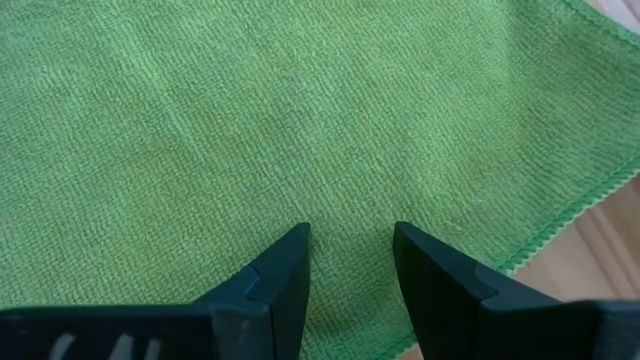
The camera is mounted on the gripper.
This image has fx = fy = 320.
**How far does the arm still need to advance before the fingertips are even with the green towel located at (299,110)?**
Approx. 26 millimeters.

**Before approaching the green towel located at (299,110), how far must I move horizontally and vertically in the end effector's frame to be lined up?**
Left: 19 millimeters and up: 38 millimeters.

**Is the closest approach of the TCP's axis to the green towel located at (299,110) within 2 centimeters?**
No.

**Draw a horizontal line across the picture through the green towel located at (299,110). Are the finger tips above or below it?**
Below.

